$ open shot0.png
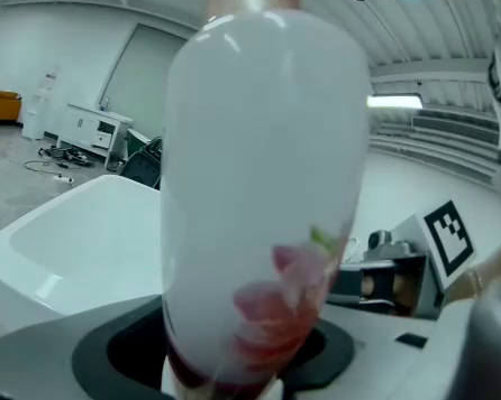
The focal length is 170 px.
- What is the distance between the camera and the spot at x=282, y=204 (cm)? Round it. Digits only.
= 6
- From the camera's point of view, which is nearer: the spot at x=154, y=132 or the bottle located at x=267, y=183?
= bottle located at x=267, y=183
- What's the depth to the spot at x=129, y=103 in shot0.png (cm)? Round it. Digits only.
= 237
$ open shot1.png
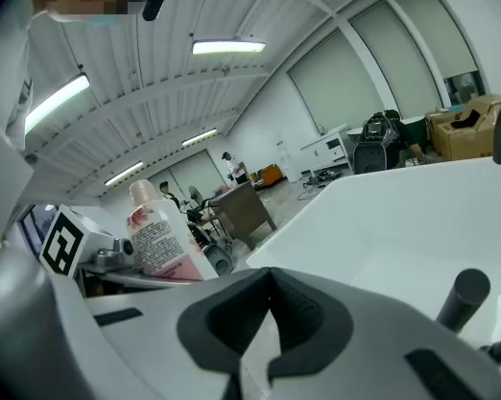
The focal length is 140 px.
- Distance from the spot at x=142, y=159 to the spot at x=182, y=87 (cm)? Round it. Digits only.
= 302
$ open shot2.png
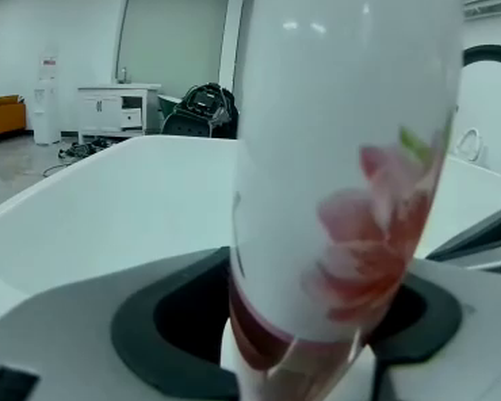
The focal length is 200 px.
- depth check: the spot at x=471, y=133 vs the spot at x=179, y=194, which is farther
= spot at x=471, y=133
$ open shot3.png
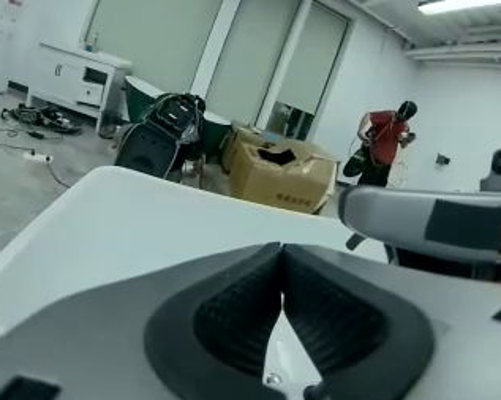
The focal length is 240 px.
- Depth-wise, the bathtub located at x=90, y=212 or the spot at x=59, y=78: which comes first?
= bathtub located at x=90, y=212
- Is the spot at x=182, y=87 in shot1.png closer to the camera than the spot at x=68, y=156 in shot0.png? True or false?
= False
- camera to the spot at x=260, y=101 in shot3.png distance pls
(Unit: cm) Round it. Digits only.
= 323
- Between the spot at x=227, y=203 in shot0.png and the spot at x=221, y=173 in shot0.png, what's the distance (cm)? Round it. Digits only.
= 1
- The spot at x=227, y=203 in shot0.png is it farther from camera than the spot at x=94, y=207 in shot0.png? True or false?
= False
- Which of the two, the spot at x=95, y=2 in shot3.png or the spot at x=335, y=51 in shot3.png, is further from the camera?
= spot at x=335, y=51 in shot3.png
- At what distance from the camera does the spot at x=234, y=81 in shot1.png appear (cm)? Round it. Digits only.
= 298
